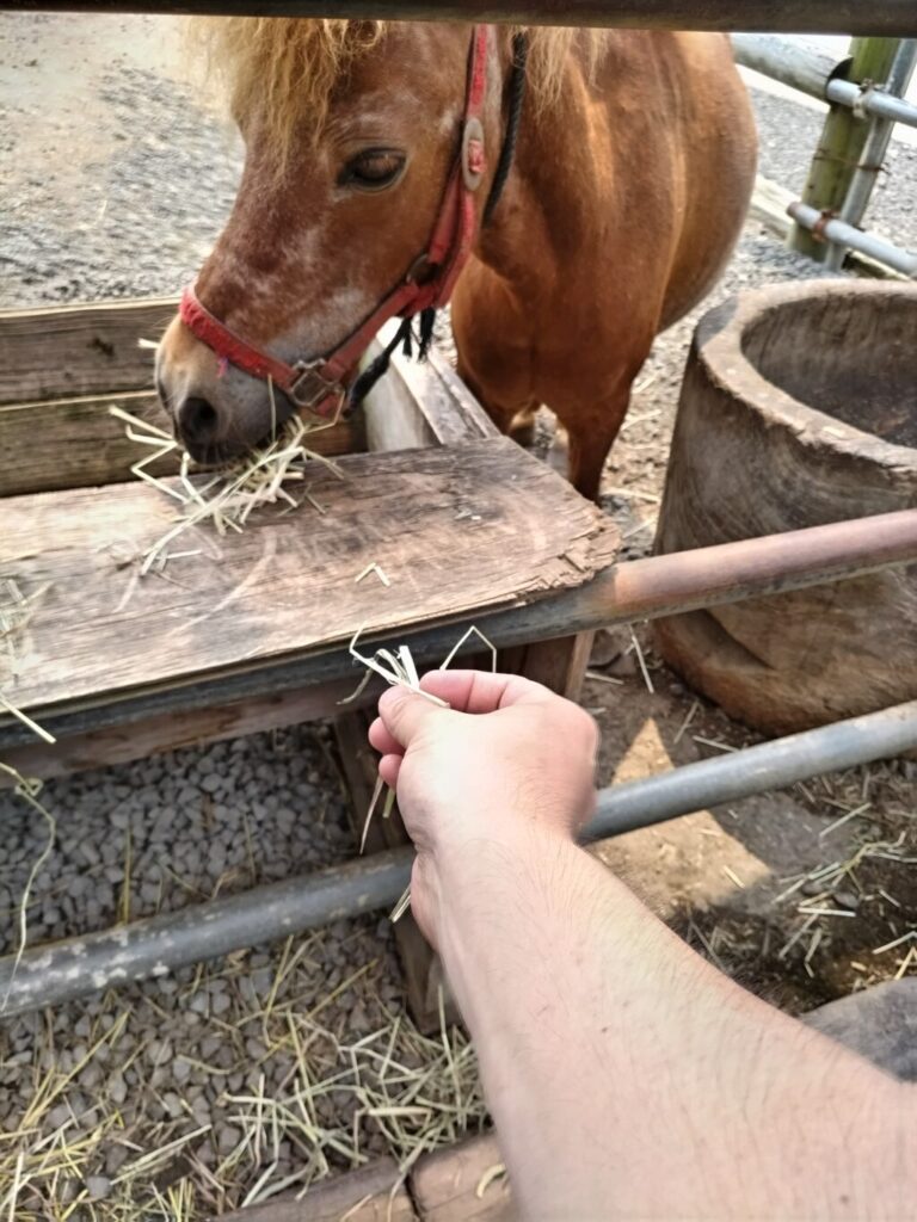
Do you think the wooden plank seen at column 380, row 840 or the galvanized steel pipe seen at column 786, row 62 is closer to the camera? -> The wooden plank.
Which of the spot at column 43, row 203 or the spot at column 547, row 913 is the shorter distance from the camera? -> The spot at column 547, row 913.
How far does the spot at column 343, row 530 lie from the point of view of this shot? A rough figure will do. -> 0.87 meters.
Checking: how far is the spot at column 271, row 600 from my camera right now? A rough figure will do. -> 0.80 meters.
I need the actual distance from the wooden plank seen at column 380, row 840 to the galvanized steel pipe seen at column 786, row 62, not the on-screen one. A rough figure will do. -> 2.11 meters.
